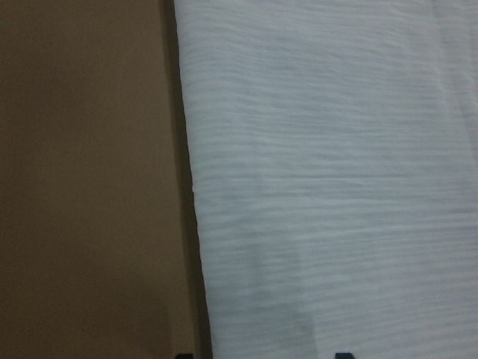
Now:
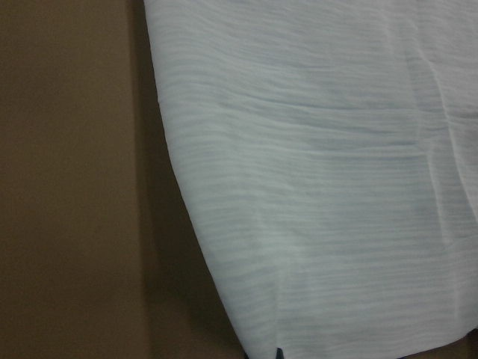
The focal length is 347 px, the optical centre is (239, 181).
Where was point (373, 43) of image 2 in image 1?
[427, 99]
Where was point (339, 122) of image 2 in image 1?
[395, 192]
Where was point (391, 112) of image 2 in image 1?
[450, 176]
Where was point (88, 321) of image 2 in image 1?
out of view
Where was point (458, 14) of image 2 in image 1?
out of view
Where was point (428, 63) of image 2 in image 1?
out of view
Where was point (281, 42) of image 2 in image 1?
[330, 107]
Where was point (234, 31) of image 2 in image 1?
[279, 100]
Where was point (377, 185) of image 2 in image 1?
[440, 261]
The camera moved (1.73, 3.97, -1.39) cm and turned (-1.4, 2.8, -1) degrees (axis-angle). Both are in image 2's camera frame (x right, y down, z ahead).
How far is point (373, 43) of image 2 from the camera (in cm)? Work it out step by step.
Same point in image 1: (427, 99)
Lens distortion: small
Corrected for the turn = (427, 99) rotated by (1.4, -2.8, 1) degrees = (408, 95)
Parallax in y = 95 - 43 = 52 px
Pixels from centre = 95 - 181 = -86 px
Depth = (focal length * move down - pixels from centre * move ahead) / parallax = (347 * 3.97 - (-86) * (-1.39)) / 52 = (1377.59 - 119.54) / 52 = 1258.05 / 52 = 24.2 cm
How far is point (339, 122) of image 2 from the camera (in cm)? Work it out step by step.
Same point in image 1: (395, 192)
Lens distortion: small
Corrected for the turn = (395, 192) rotated by (1.4, -2.8, 1) degrees = (375, 186)
Parallax in y = 186 - 122 = 64 px
Pixels from centre = 186 - 181 = 5 px
Depth = (focal length * move down - pixels from centre * move ahead) / parallax = (347 * 3.97 - 5 * (-1.39)) / 64 = (1377.59 - (-6.95)) / 64 = 1384.54 / 64 = 21.6 cm
